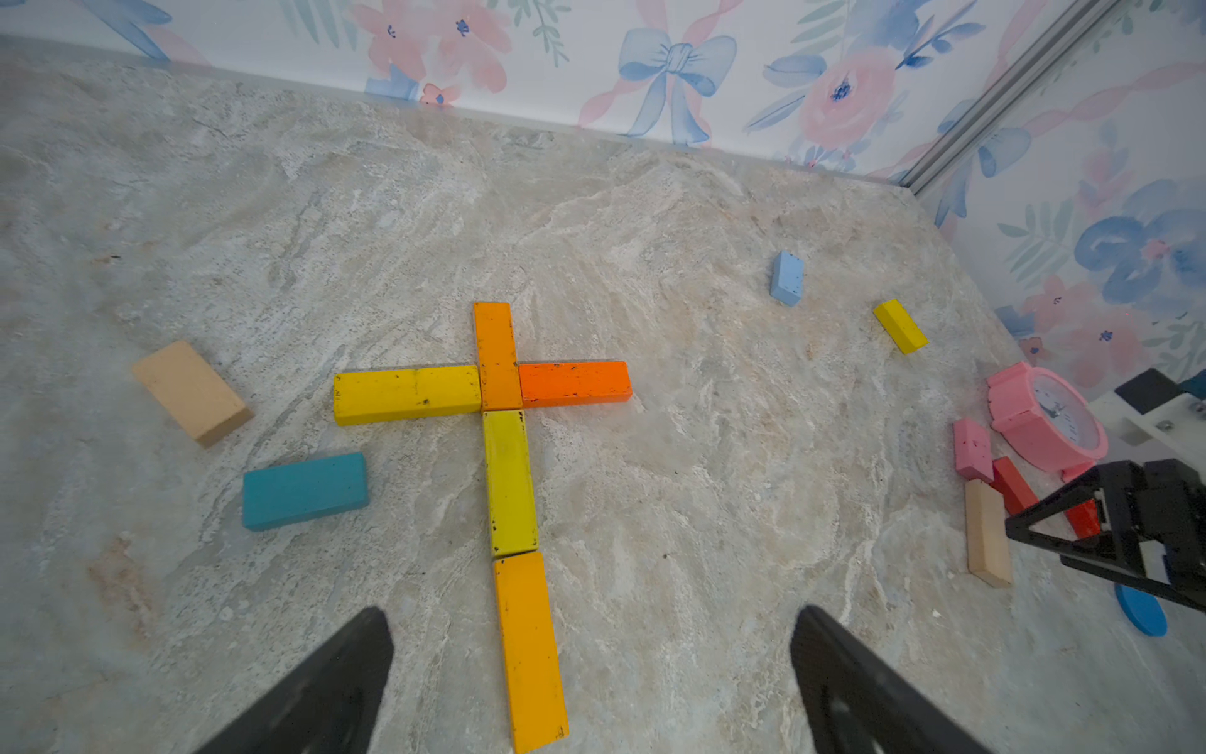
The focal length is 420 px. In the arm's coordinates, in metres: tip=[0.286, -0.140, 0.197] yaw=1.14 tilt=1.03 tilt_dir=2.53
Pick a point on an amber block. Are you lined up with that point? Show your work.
Amber block: pixel (529, 649)
Spot straight below the gripper: (506, 640)
Error right in the picture ≈ 0.013 m
Error up in the picture ≈ -0.005 m
Picture right, in the arm's axes = (cos(yaw), sin(yaw)) = (cos(1.14), sin(1.14)) = (0.418, 0.909)
Picture up, in the arm's axes = (-sin(yaw), cos(yaw)) = (-0.909, 0.418)
Move = error right × picture right + error up × picture up = 0.013 × (0.418, 0.909) + (-0.005) × (-0.909, 0.418) = (0.010, 0.010) m
New position = tip + move = (0.286, -0.140) + (0.010, 0.010) = (0.296, -0.130) m
Length of the move = √(0.010² + 0.010²) = 0.014 m
Lined up (within 0.02 m)? 0.014 < 0.02, so yes
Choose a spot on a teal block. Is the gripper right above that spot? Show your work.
Teal block: pixel (303, 489)
Spot straight below the gripper: (506, 640)
Error right in the picture ≈ -0.121 m
Error up in the picture ≈ 0.068 m
Picture right, in the arm's axes = (cos(yaw), sin(yaw)) = (cos(1.14), sin(1.14)) = (0.418, 0.909)
Picture up, in the arm's axes = (-sin(yaw), cos(yaw)) = (-0.909, 0.418)
Move = error right × picture right + error up × picture up = -0.121 × (0.418, 0.909) + 0.068 × (-0.909, 0.418) = (-0.112, -0.082) m
New position = tip + move = (0.286, -0.140) + (-0.112, -0.082) = (0.174, -0.222) m
Length of the move = √((-0.112)² + (-0.082)²) = 0.139 m
Lined up (within 0.02 m)? 0.139 ≥ 0.02, so no
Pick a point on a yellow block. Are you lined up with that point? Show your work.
Yellow block: pixel (406, 393)
Spot straight below the gripper: (506, 640)
Error right in the picture ≈ -0.080 m
Error up in the picture ≈ 0.132 m
Picture right, in the arm's axes = (cos(yaw), sin(yaw)) = (cos(1.14), sin(1.14)) = (0.418, 0.909)
Picture up, in the arm's axes = (-sin(yaw), cos(yaw)) = (-0.909, 0.418)
Move = error right × picture right + error up × picture up = -0.080 × (0.418, 0.909) + 0.132 × (-0.909, 0.418) = (-0.153, -0.018) m
New position = tip + move = (0.286, -0.140) + (-0.153, -0.018) = (0.133, -0.158) m
Length of the move = √((-0.153)² + (-0.018)²) = 0.154 m
Lined up (within 0.02 m)? 0.154 ≥ 0.02, so no
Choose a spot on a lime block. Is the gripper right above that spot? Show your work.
Lime block: pixel (509, 483)
Spot straight below the gripper: (506, 640)
Error right in the picture ≈ -0.007 m
Error up in the picture ≈ 0.083 m
Picture right, in the arm's axes = (cos(yaw), sin(yaw)) = (cos(1.14), sin(1.14)) = (0.418, 0.909)
Picture up, in the arm's axes = (-sin(yaw), cos(yaw)) = (-0.909, 0.418)
Move = error right × picture right + error up × picture up = -0.007 × (0.418, 0.909) + 0.083 × (-0.909, 0.418) = (-0.078, 0.028) m
New position = tip + move = (0.286, -0.140) + (-0.078, 0.028) = (0.208, -0.112) m
Length of the move = √((-0.078)² + 0.028²) = 0.083 m
Lined up (within 0.02 m)? 0.083 ≥ 0.02, so no
